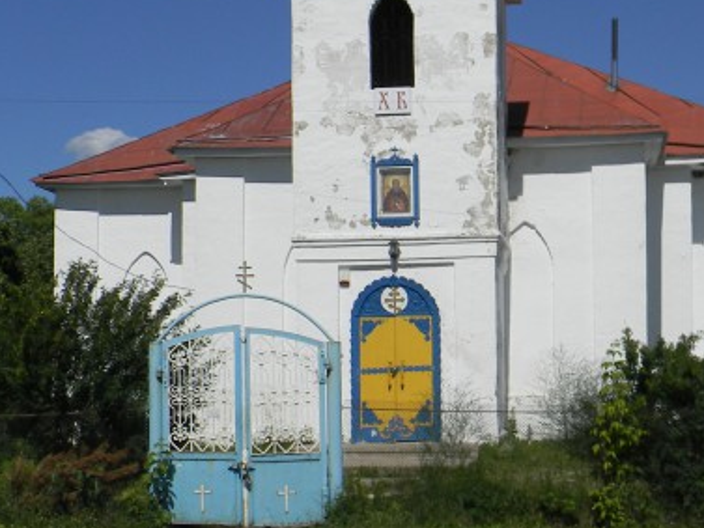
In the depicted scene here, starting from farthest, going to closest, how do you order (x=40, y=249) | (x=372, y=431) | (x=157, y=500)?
(x=40, y=249), (x=372, y=431), (x=157, y=500)

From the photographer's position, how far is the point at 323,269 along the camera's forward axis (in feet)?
83.0

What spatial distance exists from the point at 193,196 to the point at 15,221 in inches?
977

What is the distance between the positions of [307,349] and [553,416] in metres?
4.52

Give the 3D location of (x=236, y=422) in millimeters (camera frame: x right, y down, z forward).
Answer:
(-1293, 1774, 17728)

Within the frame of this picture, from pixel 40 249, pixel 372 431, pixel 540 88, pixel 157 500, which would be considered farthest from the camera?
pixel 40 249

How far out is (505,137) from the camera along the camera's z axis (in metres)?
26.2

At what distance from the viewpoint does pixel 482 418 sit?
78.4 ft

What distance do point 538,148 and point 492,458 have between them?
30.4 ft

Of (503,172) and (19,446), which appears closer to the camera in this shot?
(19,446)

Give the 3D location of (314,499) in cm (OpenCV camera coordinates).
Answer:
(-42, 265, 1783)

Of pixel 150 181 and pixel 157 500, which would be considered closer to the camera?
pixel 157 500

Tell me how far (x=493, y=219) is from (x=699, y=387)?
8.64 m

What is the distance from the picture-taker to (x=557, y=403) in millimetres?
25056

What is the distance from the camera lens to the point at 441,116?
2529 cm

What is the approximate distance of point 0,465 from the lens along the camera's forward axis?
709 inches

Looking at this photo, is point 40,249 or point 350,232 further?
point 40,249

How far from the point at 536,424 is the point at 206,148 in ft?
24.5

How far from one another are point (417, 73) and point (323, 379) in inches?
346

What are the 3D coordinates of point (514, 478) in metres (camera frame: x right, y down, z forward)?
(1.84, 2.43, 17.83)

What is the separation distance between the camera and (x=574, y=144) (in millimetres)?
26503

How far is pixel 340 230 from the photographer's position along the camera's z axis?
25.3 metres

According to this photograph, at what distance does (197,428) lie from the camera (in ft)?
59.2
